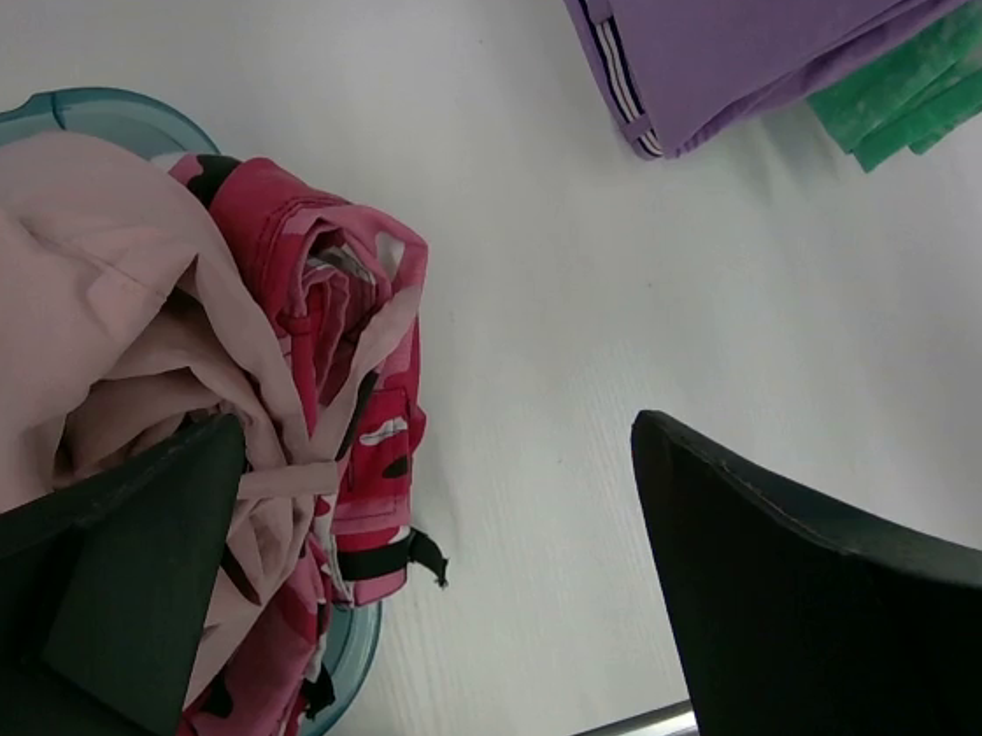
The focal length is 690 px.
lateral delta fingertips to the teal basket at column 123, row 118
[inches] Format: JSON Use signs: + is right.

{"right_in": -7}

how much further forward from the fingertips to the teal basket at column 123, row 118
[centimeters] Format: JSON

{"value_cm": 25}

